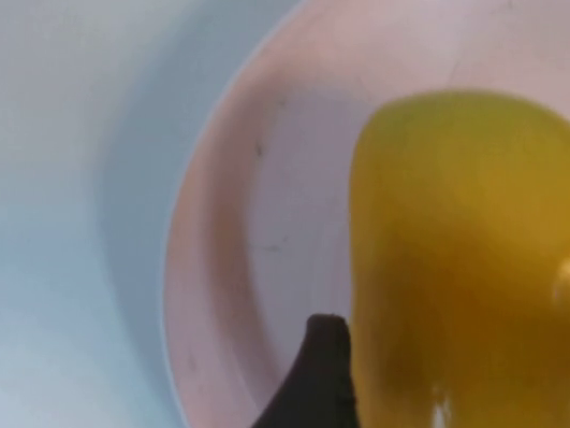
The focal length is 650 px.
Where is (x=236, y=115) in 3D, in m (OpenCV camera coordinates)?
(-0.012, -0.025, 0.165)

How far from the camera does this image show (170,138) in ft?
0.577

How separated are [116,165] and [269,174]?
43mm

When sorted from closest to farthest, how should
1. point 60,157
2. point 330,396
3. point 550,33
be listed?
point 330,396, point 550,33, point 60,157

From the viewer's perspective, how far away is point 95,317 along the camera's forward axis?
193 millimetres

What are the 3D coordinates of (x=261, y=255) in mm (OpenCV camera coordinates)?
(-7, 11, 180)

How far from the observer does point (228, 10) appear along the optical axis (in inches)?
6.40

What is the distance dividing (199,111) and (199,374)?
0.072 metres

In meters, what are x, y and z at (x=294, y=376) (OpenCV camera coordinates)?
(0.001, 0.023, 0.090)

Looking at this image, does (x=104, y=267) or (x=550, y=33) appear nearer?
(x=550, y=33)

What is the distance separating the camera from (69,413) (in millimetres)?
203

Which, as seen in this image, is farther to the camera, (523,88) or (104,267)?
(104,267)

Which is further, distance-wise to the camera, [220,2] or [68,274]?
[68,274]

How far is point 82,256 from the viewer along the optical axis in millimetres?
188

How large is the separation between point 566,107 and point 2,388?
0.180 metres

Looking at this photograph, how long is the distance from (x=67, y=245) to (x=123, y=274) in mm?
18

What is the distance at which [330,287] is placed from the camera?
0.593ft

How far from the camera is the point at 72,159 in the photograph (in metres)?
0.181

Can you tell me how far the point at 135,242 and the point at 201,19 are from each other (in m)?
0.064

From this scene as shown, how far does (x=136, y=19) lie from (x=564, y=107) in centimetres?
10.8

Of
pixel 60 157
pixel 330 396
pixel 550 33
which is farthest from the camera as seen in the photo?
pixel 60 157

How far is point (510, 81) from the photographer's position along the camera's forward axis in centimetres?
15.9

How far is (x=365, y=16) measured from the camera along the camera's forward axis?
6.27 inches
